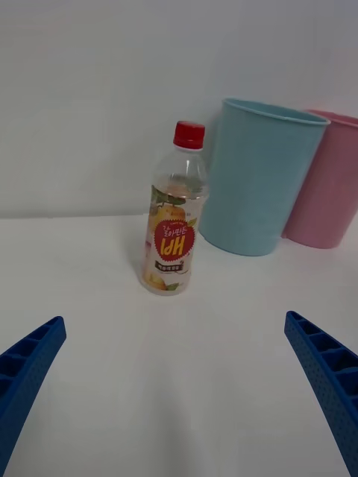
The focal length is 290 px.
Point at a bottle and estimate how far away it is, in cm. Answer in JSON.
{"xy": [179, 189], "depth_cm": 31.0}
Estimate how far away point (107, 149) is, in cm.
48.3
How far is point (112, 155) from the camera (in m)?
0.491
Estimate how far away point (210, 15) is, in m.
0.426
